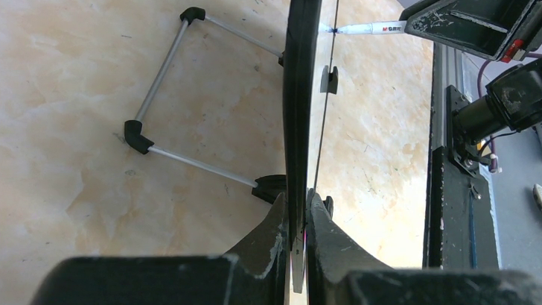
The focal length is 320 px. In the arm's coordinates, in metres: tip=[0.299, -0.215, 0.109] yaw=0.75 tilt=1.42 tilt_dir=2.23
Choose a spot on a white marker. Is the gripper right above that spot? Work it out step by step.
White marker: at (383, 27)
Where the gripper would land: (223, 250)
Offset right in the image ~ 0.082 m
Offset up in the image ~ 0.173 m
Image right, in the arm's axes = (cos(yaw), sin(yaw)) = (cos(0.75), sin(0.75)) = (0.732, 0.682)
Image up, in the arm's axes = (-sin(yaw), cos(yaw)) = (-0.682, 0.732)
Move = offset right * image right + offset up * image up = 0.082 * (0.732, 0.682) + 0.173 * (-0.682, 0.732) = (-0.058, 0.183) m
Goal = tip + move = (0.299, -0.215) + (-0.058, 0.183) = (0.241, -0.032) m
Length of the move = sqrt((-0.058)**2 + 0.183**2) = 0.192 m
Lined up (within 0.02 m)? 0.192 >= 0.02, so no
